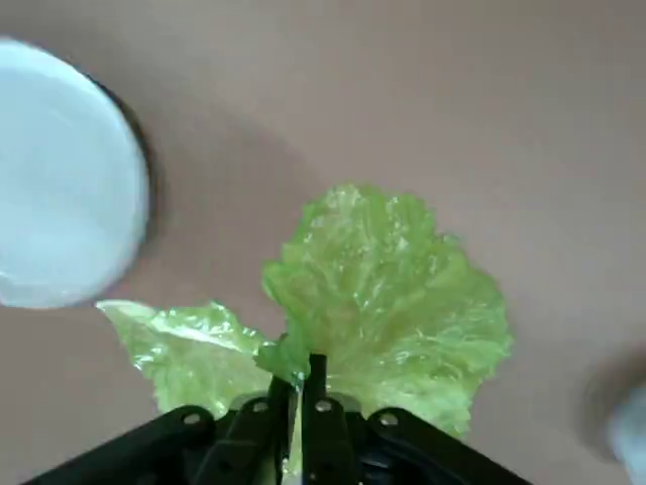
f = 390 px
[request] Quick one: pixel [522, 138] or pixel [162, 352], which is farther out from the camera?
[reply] pixel [522, 138]
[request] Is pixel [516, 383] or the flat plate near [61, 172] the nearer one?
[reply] the flat plate near [61, 172]
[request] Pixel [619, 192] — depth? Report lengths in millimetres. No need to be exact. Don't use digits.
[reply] two hundred ninety-nine millimetres
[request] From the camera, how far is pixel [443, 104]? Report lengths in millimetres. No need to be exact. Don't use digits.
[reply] two hundred eighty-four millimetres
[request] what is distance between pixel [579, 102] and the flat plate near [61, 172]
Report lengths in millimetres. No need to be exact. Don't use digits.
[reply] three hundred eighty-five millimetres
